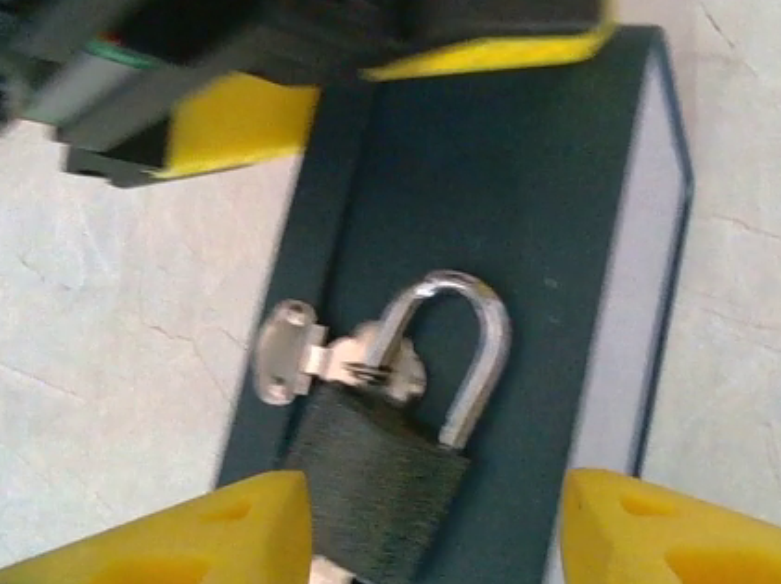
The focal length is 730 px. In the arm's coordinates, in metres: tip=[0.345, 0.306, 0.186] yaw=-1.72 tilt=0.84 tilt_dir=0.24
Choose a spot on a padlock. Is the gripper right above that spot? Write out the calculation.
Padlock: at (379, 482)
Going straight down, the gripper lands at: (531, 492)
Gap right in the picture ≈ -0.026 m
Gap up in the picture ≈ 0.002 m
Picture right, in the arm's axes = (cos(yaw), sin(yaw)) = (cos(-1.72), sin(-1.72)) = (-0.149, -0.989)
Picture up, in the arm's axes = (-sin(yaw), cos(yaw)) = (0.989, -0.149)
Move = gap right × picture right + gap up × picture up = -0.026 × (-0.149, -0.989) + 0.002 × (0.989, -0.149) = (0.006, 0.025) m
Goal = tip + move = (0.345, 0.306) + (0.006, 0.025) = (0.351, 0.331) m
Distance to move = √(0.006² + 0.025²) = 0.026 m
Lined up (within 0.02 m)? 0.026 ≥ 0.02, so no
